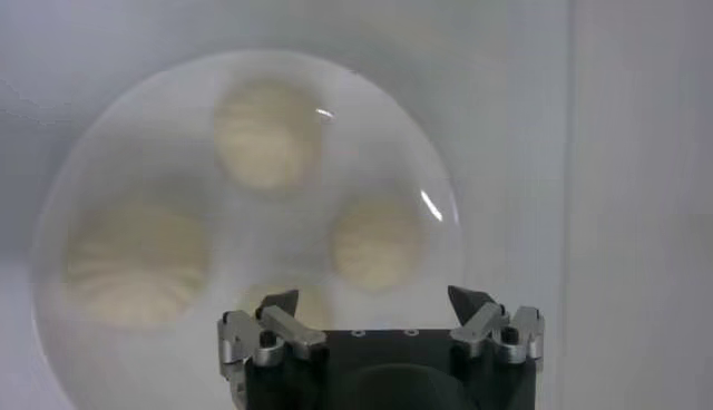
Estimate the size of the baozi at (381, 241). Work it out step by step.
Physical size ≈ 8.6 cm
Endpoints: (331, 252), (422, 234)
Size in the image = √((422 - 331)² + (252 - 234)²) = 93 px
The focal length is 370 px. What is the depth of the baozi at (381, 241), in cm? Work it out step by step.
Distance = focal length × physical size / size in the image = 370 × 8.6 / 93 = 34.2 cm
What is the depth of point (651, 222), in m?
0.50
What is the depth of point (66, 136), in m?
0.24
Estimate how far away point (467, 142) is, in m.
0.38
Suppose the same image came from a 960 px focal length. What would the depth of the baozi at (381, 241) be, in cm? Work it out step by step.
Distance = focal length × physical size / size in the image = 960 × 8.6 / 93 = 88.8 cm
